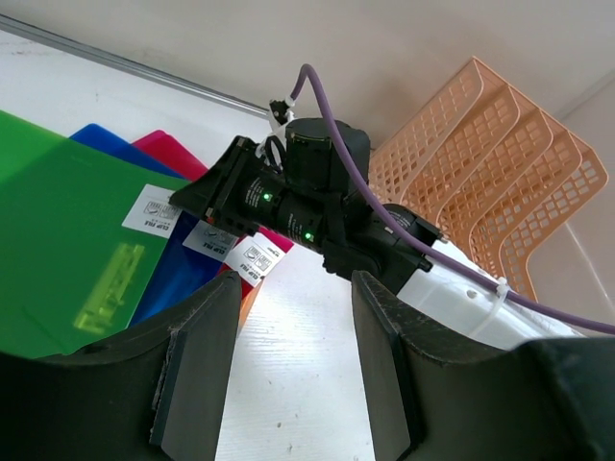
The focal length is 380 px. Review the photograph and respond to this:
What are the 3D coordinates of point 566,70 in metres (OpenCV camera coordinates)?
(0.490, -0.317, 0.712)

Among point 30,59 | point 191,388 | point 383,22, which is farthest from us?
point 383,22

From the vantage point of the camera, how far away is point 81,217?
15.03 inches

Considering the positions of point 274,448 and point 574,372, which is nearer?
point 574,372

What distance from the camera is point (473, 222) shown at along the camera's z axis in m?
0.723

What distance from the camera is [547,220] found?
0.698m

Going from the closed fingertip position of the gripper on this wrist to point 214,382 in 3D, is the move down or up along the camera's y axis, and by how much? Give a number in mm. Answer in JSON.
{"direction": "down", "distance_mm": 26}

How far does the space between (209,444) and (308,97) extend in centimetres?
66.2

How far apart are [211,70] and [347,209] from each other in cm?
43.4

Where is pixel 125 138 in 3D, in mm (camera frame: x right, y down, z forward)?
(-244, -128, 493)

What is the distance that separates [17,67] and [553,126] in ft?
2.607

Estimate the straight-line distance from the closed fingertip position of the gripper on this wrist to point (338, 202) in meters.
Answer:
0.166

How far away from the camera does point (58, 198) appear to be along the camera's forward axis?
384 millimetres

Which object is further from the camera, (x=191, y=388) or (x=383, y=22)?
(x=383, y=22)

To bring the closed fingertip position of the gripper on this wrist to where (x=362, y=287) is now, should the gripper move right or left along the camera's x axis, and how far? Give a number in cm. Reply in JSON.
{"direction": "right", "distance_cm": 2.3}

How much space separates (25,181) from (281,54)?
1.336 feet

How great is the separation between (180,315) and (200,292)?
2.1cm

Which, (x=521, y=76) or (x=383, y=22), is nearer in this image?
(x=383, y=22)

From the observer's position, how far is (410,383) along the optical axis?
0.066 meters

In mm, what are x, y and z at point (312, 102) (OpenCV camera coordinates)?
(5, -249, 699)

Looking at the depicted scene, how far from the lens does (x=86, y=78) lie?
0.509 meters

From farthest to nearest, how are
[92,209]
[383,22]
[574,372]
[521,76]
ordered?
[521,76], [383,22], [92,209], [574,372]

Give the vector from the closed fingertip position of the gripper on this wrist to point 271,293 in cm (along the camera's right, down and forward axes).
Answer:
(-4.5, 5.9, 34.8)

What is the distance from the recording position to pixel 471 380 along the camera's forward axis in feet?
0.152

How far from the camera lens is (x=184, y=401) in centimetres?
8.3

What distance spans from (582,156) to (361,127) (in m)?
0.407

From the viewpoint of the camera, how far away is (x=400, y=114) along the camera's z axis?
2.475ft
